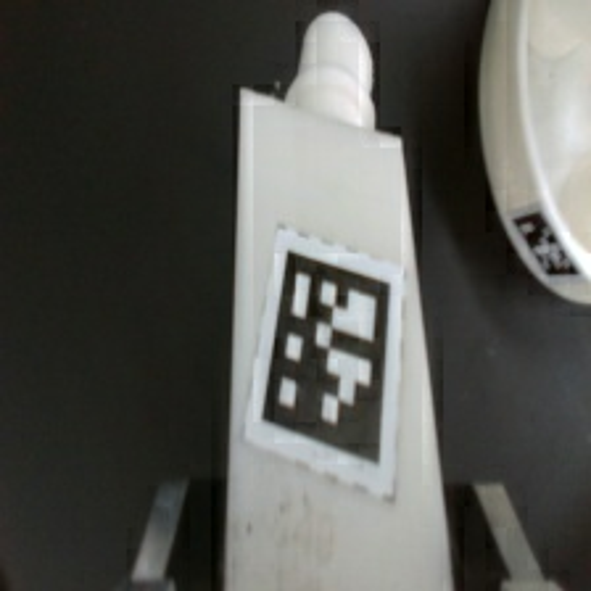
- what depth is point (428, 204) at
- Maybe 17.5 cm.
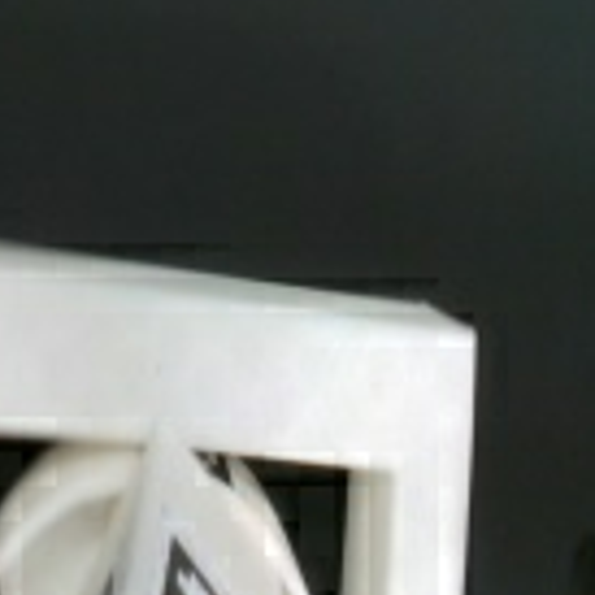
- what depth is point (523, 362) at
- Maybe 21.0 cm.
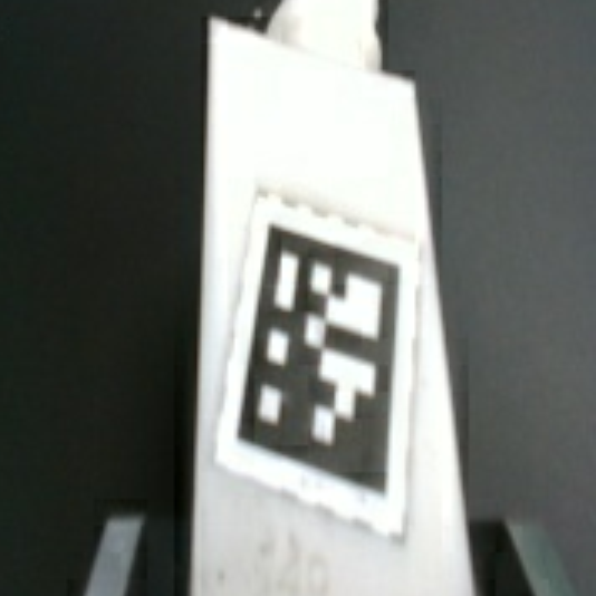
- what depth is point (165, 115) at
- Maybe 12.9 cm.
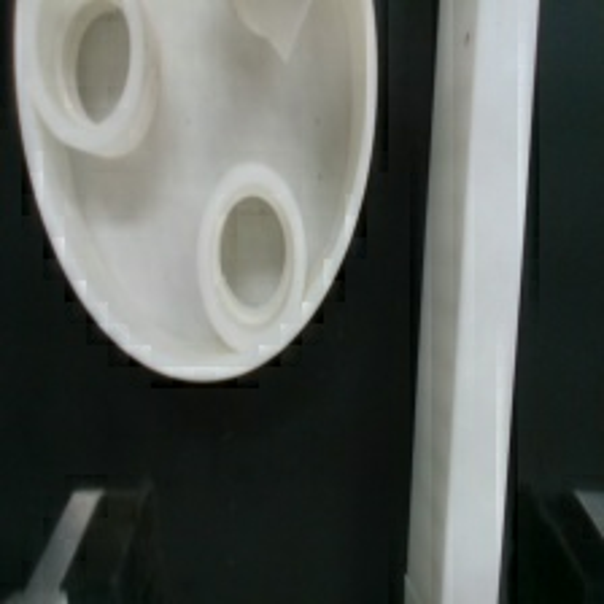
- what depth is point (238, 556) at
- Maybe 16.3 cm.
